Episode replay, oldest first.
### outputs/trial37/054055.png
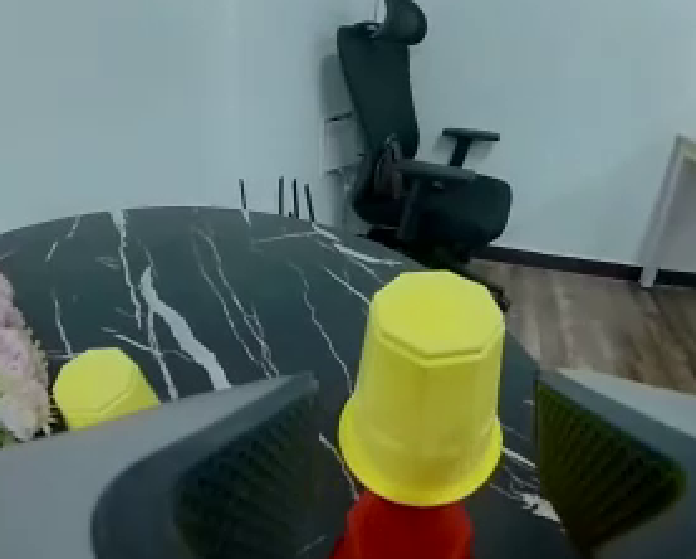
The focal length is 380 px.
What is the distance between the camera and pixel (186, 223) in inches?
about 21 in
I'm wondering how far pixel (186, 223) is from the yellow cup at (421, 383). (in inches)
about 19 in
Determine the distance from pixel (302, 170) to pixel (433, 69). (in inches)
about 27 in
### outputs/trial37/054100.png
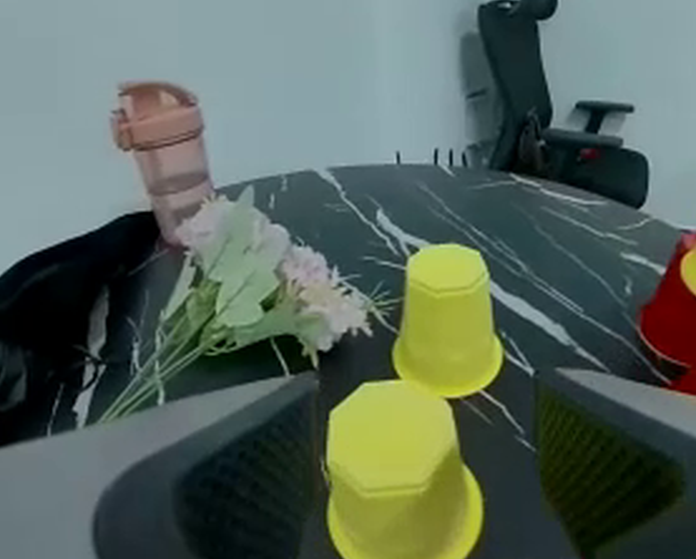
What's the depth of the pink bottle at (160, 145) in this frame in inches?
about 14 in
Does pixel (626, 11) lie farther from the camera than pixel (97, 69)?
yes
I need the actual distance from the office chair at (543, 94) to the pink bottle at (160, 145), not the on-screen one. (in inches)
about 56 in
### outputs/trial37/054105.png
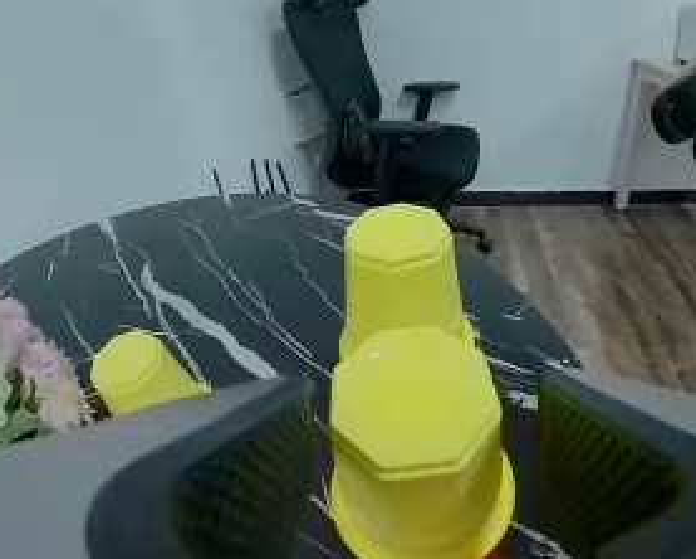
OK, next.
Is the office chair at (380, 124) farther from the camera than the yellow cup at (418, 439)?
yes
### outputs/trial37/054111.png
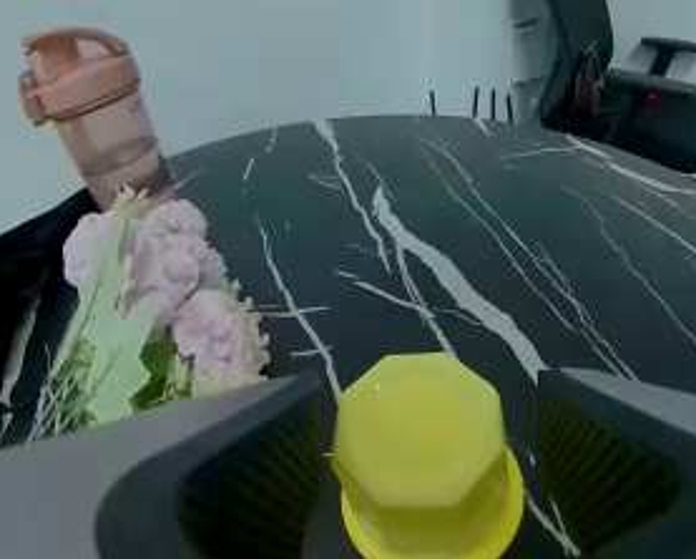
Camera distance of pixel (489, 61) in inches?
about 36 in
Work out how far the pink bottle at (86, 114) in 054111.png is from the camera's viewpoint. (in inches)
about 10 in
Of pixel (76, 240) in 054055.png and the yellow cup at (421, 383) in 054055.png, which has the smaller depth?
the yellow cup at (421, 383) in 054055.png
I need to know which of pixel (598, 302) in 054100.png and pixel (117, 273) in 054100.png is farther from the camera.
pixel (117, 273) in 054100.png
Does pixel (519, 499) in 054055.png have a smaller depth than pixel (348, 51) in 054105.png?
yes
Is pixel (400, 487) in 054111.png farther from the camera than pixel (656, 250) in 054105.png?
no
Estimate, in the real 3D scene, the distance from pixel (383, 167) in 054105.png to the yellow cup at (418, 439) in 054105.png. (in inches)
about 44 in
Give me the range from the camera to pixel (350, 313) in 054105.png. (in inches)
about 7 in
